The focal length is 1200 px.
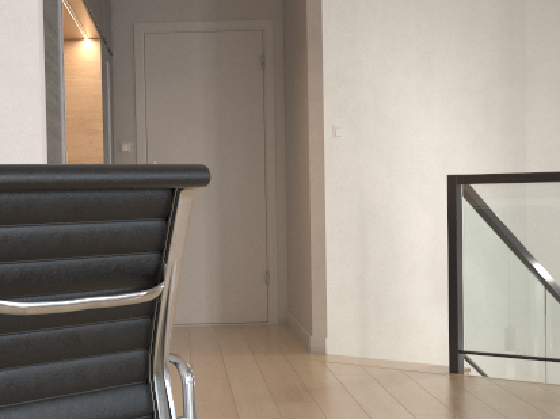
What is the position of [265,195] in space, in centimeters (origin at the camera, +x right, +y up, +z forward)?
(-11, 9, 848)

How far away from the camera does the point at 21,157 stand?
3.82 metres

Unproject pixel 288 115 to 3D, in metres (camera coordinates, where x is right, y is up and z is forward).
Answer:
(0.05, 0.63, 8.23)

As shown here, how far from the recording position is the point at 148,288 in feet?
6.52

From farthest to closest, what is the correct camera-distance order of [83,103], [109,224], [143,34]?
1. [143,34]
2. [83,103]
3. [109,224]

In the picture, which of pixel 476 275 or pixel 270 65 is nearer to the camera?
pixel 476 275

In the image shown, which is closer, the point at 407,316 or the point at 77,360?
the point at 77,360

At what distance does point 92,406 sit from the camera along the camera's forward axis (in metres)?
1.93

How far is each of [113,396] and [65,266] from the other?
0.88ft

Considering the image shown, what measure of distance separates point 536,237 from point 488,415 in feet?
3.84

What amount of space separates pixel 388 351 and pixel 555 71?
8.33 ft

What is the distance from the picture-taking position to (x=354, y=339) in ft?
23.4

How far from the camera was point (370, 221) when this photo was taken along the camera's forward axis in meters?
7.25

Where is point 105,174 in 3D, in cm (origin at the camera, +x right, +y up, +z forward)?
(-26, 5, 178)

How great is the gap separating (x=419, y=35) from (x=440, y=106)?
480mm

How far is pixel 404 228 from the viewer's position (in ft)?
24.7

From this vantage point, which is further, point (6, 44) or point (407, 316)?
point (407, 316)

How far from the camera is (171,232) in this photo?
1.97 metres

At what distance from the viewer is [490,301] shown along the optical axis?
6.05 metres

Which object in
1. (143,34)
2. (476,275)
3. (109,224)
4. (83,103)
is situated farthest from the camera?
(143,34)

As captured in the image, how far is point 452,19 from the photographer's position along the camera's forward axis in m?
7.92

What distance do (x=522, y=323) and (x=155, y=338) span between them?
4176 mm

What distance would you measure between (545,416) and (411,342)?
2585mm
